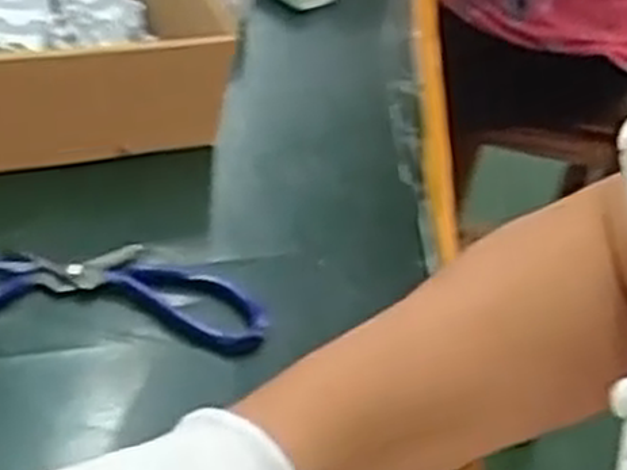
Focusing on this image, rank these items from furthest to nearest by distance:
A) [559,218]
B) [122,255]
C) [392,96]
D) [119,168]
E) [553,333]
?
[392,96]
[119,168]
[122,255]
[559,218]
[553,333]

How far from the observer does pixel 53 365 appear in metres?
0.458

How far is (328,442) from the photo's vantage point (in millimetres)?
363

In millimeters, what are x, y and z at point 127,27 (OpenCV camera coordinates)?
(-116, -129, 658)

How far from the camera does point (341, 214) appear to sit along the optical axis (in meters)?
0.589

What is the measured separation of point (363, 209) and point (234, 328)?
13.5 centimetres

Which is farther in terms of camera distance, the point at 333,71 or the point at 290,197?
the point at 333,71

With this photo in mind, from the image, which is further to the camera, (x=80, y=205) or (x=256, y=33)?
(x=256, y=33)

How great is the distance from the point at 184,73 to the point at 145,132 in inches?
1.58

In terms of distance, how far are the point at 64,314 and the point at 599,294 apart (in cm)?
23.0

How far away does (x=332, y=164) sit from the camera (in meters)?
0.628

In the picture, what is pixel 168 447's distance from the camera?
33.1cm

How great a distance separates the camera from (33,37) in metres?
0.625

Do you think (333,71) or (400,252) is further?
(333,71)

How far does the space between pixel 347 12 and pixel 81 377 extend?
16.29 inches

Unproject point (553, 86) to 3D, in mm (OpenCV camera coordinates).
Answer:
(253, -159, 1151)

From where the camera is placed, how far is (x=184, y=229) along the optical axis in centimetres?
55.1

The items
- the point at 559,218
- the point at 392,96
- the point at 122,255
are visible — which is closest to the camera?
the point at 559,218

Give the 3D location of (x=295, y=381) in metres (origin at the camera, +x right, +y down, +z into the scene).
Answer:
(-0.006, 0.050, 0.372)

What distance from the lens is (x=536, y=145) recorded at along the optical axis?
118.8cm

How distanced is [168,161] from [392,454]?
0.871 feet

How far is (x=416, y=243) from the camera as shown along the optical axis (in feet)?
1.886

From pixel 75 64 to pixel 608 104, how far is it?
769mm
